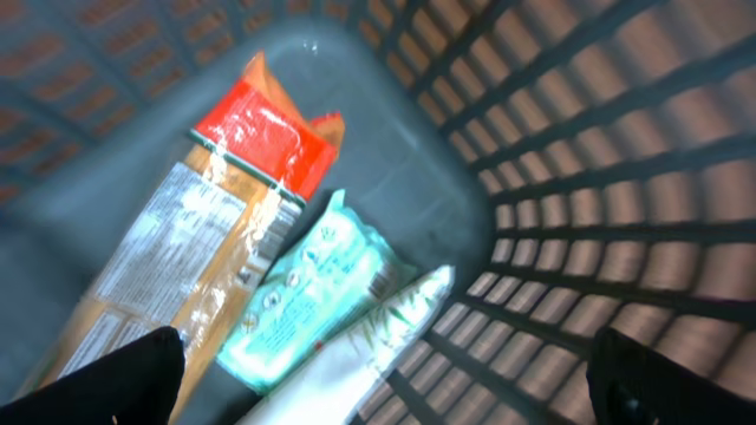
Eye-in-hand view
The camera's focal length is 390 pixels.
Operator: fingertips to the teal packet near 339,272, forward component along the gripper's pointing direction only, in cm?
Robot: Approx. 13.0 cm
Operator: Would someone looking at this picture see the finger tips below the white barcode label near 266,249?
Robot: Yes
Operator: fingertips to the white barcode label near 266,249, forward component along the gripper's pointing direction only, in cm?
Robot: Approx. 12.6 cm
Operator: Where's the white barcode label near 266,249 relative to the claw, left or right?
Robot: Left
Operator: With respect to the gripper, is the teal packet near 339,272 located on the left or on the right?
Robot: Left
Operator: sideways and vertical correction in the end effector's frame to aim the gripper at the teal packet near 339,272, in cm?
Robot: Left 2.4 cm and down 6.7 cm
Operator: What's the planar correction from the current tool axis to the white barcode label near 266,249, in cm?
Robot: Left 6.7 cm and down 4.8 cm
